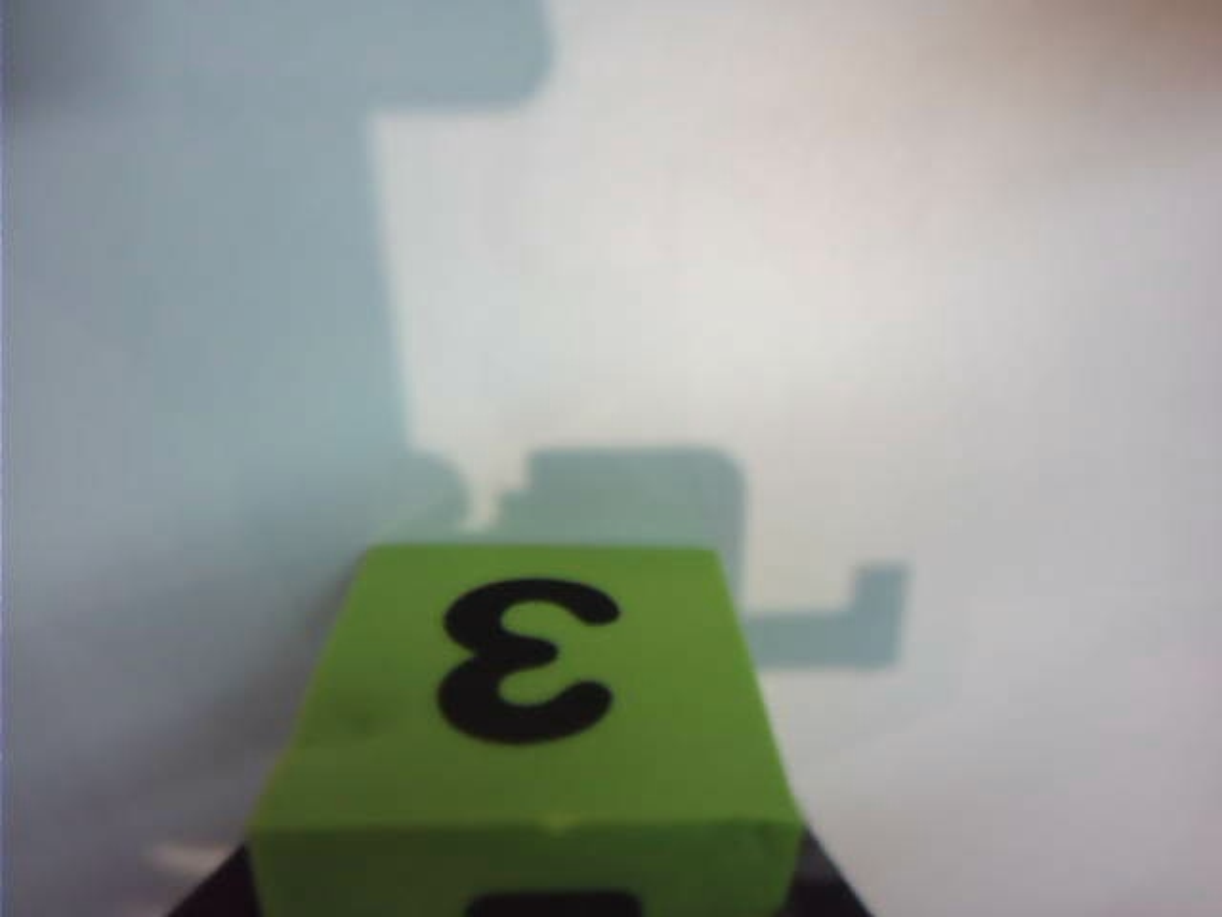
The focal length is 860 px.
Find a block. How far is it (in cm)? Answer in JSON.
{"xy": [531, 736], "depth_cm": 8.8}
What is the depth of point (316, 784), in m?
0.080
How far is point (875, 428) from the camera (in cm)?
12.2
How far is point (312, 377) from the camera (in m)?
0.114
